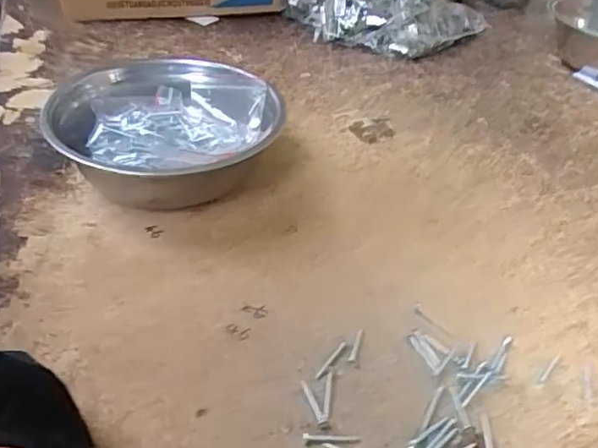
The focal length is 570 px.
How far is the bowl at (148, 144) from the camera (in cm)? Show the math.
Edges: (39, 124), (284, 124)
True span ≈ 22.5 cm
Span in pixels = 284 − 39 = 245 px
Depth = focal length × true span ÷ span in pixels = 570 × 22.5 ÷ 245 = 52.3 cm
